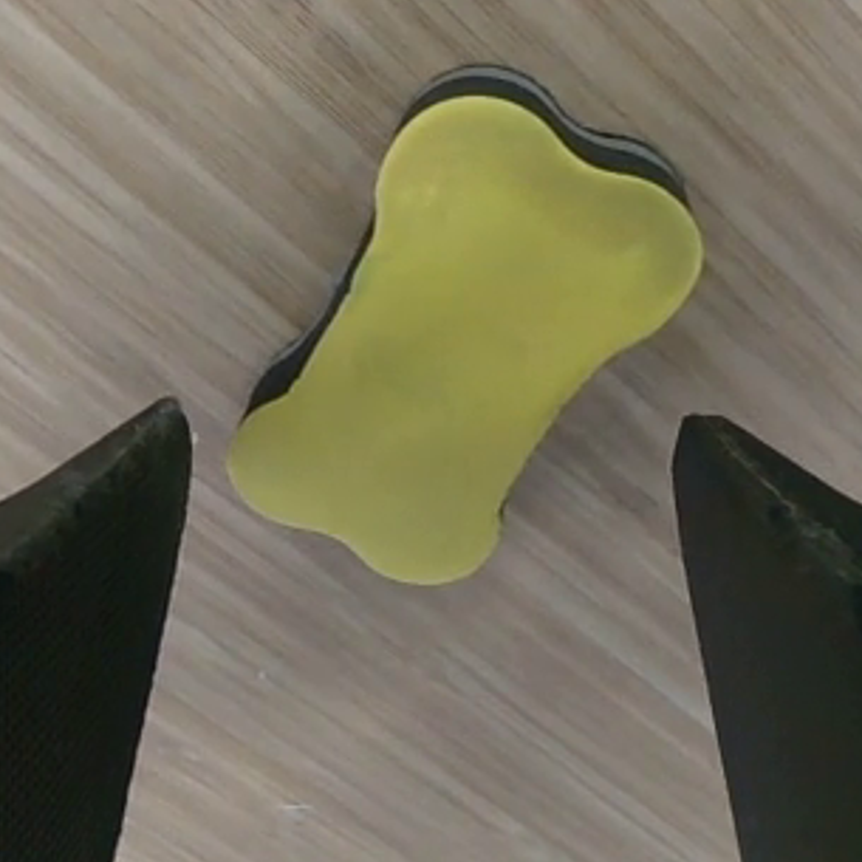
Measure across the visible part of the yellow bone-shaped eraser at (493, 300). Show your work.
Physical size ≈ 6.4 cm
Edges: (357, 553), (587, 128)
Size in the image = √((587 − 357)² + (553 − 128)²) = 483 px
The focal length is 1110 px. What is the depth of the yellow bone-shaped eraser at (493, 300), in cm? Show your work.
Depth = focal length × physical size / size in the image = 1110 × 6.4 / 483 = 14.7 cm
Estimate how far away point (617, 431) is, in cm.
16.6
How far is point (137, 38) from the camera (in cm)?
14.3
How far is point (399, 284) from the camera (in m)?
0.13
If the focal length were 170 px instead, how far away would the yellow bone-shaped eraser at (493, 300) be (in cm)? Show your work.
Depth = focal length × physical size / size in the image = 170 × 6.4 / 483 = 2.3 cm
